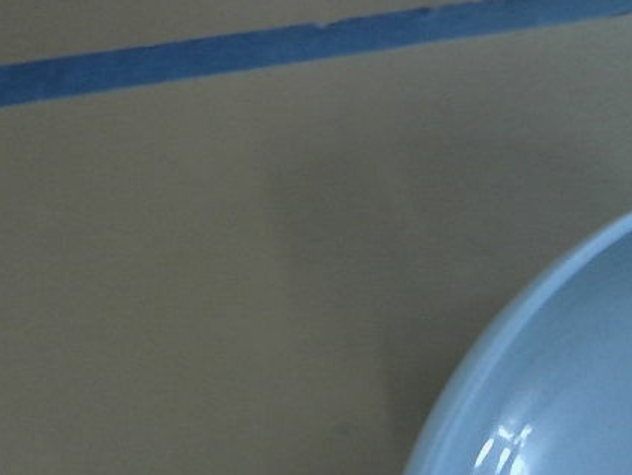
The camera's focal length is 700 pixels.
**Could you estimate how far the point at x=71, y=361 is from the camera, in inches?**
7.0 in

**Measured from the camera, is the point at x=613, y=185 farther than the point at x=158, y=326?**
Yes

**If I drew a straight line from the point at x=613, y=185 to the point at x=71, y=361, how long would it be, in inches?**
6.5 in

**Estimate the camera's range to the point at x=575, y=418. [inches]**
7.6 in

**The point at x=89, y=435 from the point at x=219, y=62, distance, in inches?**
4.0 in

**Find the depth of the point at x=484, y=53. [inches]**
8.0 in

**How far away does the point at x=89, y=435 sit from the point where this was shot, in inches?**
7.1 in

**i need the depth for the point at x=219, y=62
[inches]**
7.3 in

